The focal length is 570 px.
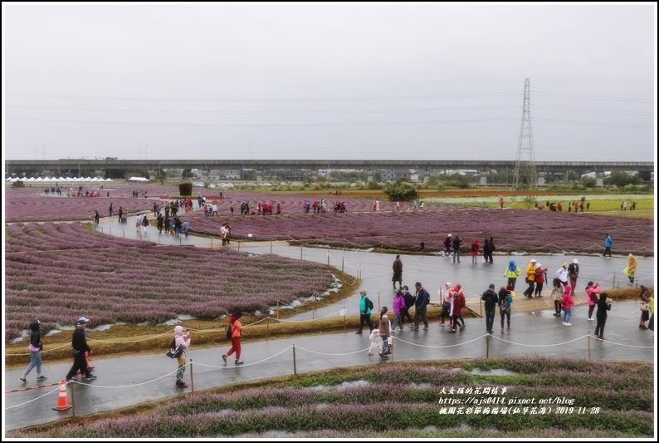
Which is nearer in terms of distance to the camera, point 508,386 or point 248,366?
point 508,386

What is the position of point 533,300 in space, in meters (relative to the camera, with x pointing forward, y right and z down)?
(24.53, 8.83, 3.42)

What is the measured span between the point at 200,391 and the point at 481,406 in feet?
22.0

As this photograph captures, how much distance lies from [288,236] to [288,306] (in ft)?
74.9

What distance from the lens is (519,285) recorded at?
28.1 m

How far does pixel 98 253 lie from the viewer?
1330 inches

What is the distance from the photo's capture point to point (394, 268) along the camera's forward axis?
26.5 meters

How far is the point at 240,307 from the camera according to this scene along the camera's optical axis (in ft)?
71.9

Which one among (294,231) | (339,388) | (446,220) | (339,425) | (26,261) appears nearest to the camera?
(339,425)

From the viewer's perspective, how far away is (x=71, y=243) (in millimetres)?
37969

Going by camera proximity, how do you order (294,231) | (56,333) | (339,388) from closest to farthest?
(339,388) < (56,333) < (294,231)

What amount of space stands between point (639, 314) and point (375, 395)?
14805 mm

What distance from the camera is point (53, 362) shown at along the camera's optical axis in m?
16.3

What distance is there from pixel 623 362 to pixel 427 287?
11.5 meters

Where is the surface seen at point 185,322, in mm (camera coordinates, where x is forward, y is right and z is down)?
(20484, -5211, 3634)

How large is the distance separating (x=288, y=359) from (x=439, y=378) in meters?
4.54

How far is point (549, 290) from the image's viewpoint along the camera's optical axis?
27.0 m

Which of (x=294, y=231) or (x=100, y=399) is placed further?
(x=294, y=231)

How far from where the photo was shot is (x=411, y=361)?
16375 mm

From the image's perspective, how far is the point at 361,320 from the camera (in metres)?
19.2

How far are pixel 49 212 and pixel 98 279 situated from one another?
141 feet

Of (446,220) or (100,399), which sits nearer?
(100,399)

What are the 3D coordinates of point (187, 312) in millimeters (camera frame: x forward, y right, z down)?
(21391, -5379, 3450)
